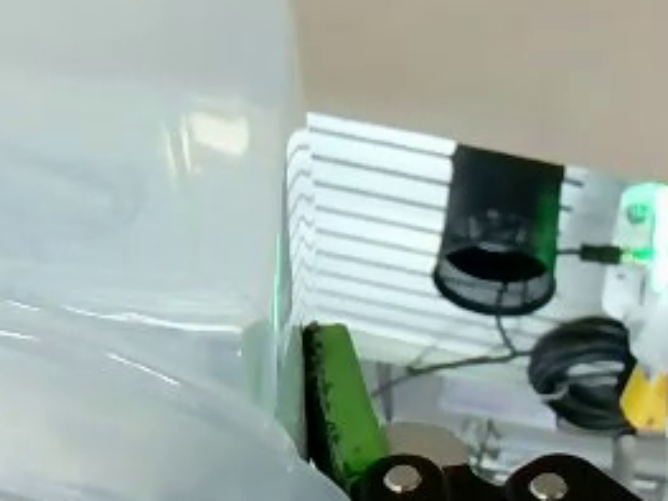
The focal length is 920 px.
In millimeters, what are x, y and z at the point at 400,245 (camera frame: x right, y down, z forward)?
(53, -4, 737)

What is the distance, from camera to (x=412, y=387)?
0.920 meters

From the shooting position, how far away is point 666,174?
0.403 metres

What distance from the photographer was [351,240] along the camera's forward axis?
75.4 centimetres

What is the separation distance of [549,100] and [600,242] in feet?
0.878

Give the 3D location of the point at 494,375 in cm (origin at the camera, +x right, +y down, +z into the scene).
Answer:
(15.2, 11.9, 86.7)

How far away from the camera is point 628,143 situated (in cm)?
39.2

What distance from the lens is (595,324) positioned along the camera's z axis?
771mm

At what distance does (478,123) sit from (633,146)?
70mm

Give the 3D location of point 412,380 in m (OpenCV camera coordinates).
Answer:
(0.079, 0.129, 0.914)

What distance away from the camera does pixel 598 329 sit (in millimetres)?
774

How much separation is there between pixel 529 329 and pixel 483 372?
0.286 ft

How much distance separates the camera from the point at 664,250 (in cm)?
56.4

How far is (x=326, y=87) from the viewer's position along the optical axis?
40.3cm

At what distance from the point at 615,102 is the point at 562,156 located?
0.139 feet

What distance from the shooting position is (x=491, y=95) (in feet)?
1.269

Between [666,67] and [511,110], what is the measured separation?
2.81 inches
